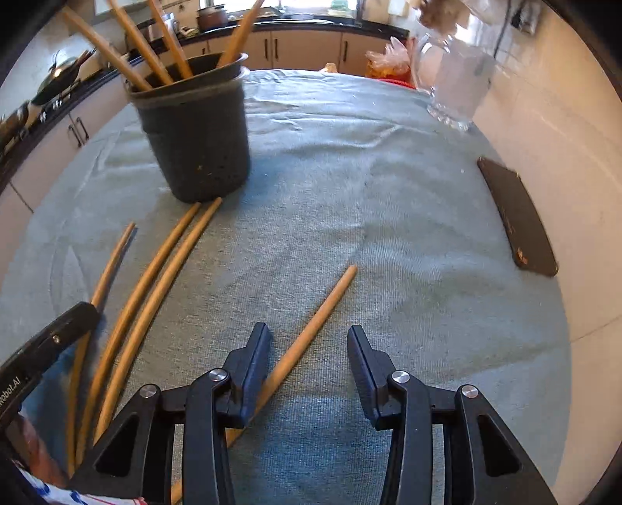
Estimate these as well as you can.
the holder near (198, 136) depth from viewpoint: 11.7 cm
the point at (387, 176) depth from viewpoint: 19.0 cm
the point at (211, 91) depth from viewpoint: 9.6 cm
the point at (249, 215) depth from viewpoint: 16.3 cm
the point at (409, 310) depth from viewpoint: 13.4 cm
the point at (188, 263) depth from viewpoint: 14.2 cm
